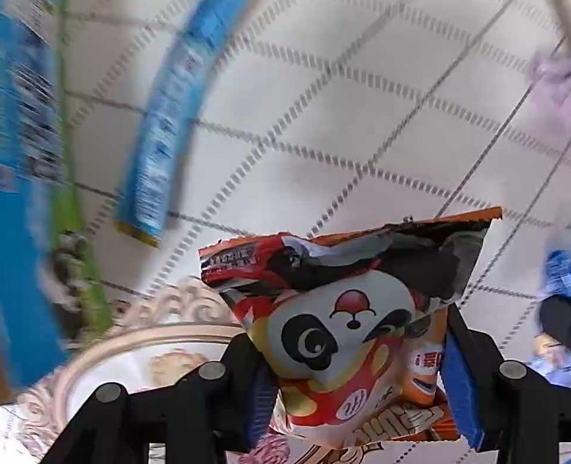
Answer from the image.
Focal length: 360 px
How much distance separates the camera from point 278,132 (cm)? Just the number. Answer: 18.7
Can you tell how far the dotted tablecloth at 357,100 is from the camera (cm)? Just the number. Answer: 18.5
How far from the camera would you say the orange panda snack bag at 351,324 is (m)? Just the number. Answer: 0.083
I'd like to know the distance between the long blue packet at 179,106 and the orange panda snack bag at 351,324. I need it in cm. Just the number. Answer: 15.5
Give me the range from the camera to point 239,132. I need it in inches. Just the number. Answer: 7.4
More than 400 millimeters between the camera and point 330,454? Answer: no
